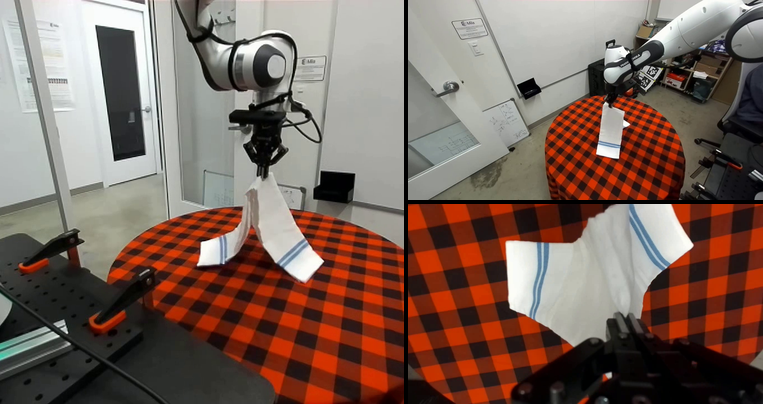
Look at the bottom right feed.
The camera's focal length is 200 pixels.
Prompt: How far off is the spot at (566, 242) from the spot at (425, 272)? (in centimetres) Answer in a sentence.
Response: The spot at (425, 272) and the spot at (566, 242) are 28.3 centimetres apart.

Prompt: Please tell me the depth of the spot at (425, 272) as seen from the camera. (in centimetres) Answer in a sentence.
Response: The estimated depth of the spot at (425, 272) from the camera is 40.0 centimetres.

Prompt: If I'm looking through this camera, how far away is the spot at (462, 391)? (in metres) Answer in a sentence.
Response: The spot at (462, 391) has a depth from the camera of 0.495 metres.

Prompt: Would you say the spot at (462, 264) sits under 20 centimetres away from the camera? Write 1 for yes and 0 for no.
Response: 0

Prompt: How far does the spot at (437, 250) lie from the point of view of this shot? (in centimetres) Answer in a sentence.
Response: Measured from the camera, the spot at (437, 250) is 38.7 centimetres away.

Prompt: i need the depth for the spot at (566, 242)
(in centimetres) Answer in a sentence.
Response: In camera coordinates, the spot at (566, 242) has a depth of 38.9 centimetres.

